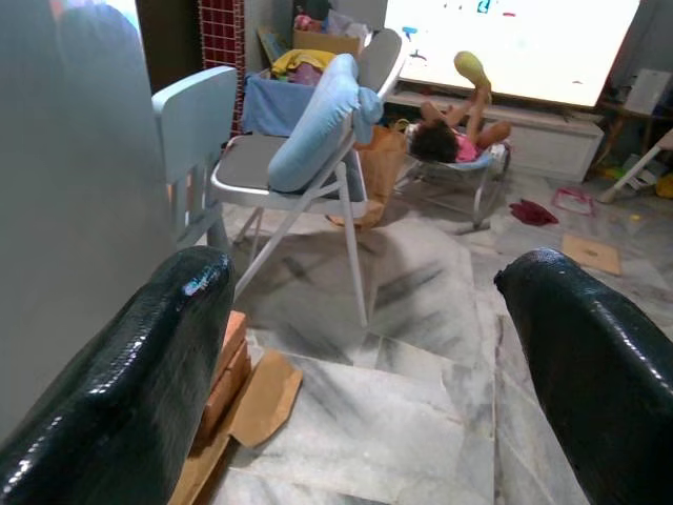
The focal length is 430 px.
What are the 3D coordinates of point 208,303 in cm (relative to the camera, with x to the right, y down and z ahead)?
(-2.2, 1.0, 7.4)

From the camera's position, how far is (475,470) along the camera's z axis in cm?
87.8

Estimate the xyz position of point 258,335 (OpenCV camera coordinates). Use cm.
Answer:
(-20.9, 23.5, 112.9)

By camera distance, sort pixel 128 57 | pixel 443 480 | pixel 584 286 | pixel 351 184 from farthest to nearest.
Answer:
pixel 351 184 → pixel 443 480 → pixel 128 57 → pixel 584 286

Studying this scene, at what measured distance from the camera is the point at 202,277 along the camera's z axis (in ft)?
0.252

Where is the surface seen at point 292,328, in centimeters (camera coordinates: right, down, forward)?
(-12.0, 22.4, 115.8)

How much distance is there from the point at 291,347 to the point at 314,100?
0.616m

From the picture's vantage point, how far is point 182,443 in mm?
70

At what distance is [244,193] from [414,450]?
66.9cm

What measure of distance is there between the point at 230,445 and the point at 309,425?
169 mm

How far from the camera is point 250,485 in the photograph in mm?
816

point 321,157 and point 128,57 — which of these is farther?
point 321,157

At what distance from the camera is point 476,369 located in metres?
1.098

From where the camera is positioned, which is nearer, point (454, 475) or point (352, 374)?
point (454, 475)

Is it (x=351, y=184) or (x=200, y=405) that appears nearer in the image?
(x=200, y=405)

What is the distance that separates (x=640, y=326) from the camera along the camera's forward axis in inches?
2.60

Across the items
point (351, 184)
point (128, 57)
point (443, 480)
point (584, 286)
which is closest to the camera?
point (584, 286)

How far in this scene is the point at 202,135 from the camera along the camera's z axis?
0.928m

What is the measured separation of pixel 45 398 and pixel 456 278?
1423 mm

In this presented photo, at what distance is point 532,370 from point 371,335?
3.597ft

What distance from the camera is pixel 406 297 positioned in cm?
130.9

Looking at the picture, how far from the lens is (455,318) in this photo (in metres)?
1.253

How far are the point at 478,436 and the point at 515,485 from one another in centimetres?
11.4
